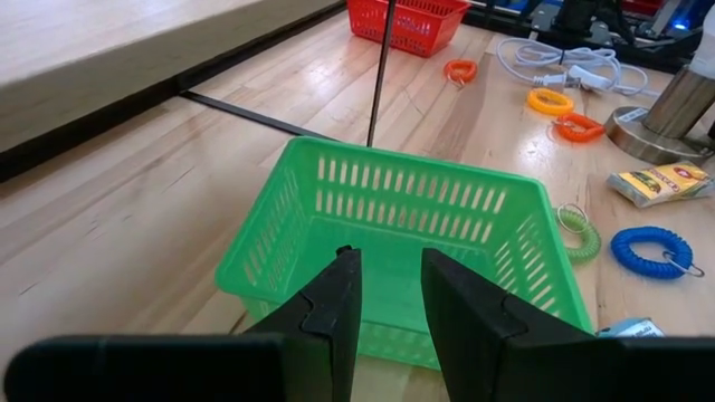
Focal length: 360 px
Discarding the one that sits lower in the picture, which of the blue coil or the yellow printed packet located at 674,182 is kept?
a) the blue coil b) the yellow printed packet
b

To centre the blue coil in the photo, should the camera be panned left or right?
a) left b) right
b

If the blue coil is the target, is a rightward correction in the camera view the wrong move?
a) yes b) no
b

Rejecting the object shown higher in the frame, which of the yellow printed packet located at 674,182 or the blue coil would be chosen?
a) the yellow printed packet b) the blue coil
b

